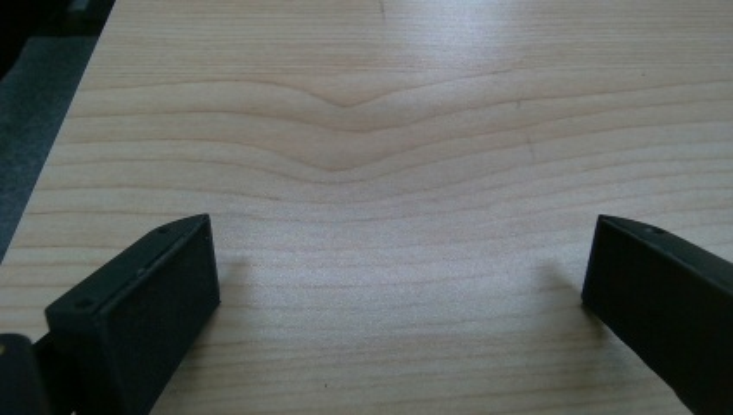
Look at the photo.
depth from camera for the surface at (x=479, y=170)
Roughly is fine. It's roughly 11cm from the lens.
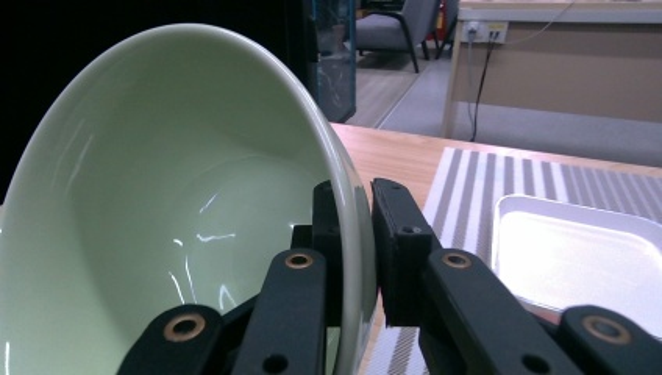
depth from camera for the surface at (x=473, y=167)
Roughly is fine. It's roughly 46cm from the lens.
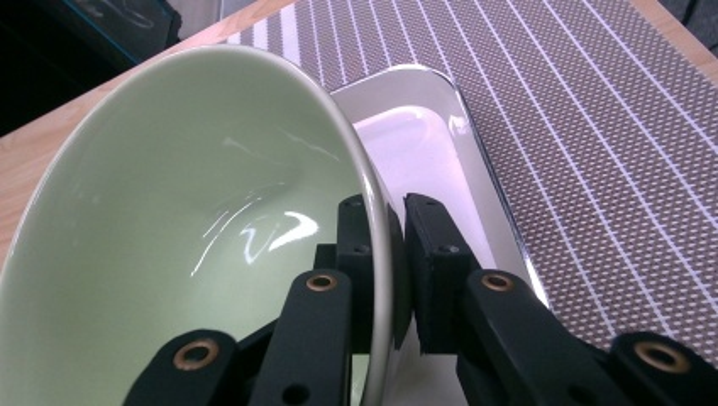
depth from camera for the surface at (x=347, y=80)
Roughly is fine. It's roughly 20cm from the lens.
